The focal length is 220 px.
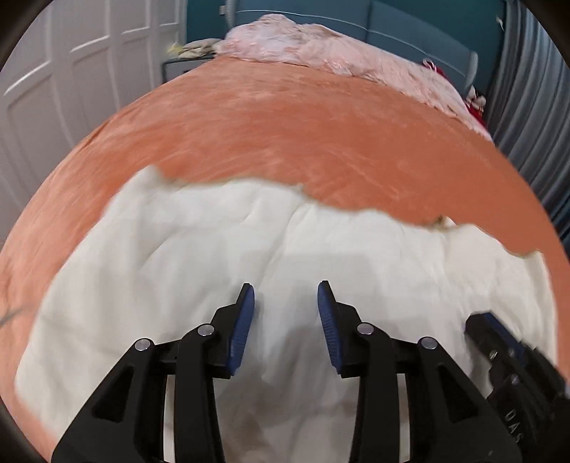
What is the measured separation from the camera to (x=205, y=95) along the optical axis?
444 millimetres

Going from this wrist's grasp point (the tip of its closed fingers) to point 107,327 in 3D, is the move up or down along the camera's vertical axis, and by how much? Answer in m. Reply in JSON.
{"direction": "down", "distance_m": 0.024}

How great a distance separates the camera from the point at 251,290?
0.108 meters

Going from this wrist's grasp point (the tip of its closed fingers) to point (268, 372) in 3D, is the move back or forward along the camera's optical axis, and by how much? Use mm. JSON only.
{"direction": "back", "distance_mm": 31}

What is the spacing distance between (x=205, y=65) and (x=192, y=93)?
1.564 feet

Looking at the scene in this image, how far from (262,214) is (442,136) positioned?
2.254 ft

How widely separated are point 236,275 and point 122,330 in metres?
0.082

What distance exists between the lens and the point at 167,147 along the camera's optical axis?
0.919 ft

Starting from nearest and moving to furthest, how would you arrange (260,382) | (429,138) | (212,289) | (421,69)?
(260,382), (212,289), (429,138), (421,69)

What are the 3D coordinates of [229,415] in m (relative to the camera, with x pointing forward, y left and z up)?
(0.082, 0.029, -0.096)

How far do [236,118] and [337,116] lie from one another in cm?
21.7

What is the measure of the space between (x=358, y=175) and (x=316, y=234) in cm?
17.1

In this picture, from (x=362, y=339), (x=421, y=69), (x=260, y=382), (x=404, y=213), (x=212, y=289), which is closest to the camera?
(x=362, y=339)

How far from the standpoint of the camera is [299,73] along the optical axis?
28.00 inches

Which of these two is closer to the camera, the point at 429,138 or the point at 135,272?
the point at 135,272

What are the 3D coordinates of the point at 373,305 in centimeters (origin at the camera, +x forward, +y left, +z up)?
(13.1, -5.9, -4.9)

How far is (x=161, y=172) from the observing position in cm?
24.4

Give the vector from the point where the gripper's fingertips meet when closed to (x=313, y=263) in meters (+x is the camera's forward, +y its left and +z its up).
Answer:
(0.017, -0.020, 0.013)

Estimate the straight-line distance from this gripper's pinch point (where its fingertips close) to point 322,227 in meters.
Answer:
0.063

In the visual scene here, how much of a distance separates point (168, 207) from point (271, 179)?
0.140 metres

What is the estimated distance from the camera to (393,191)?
0.922ft

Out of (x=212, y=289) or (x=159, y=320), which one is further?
(x=212, y=289)

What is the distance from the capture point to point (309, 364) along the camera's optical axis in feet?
0.345

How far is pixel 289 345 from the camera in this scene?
0.111m

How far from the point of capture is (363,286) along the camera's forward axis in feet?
0.459

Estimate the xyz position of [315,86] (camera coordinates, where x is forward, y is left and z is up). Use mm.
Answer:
(590, -99, 467)
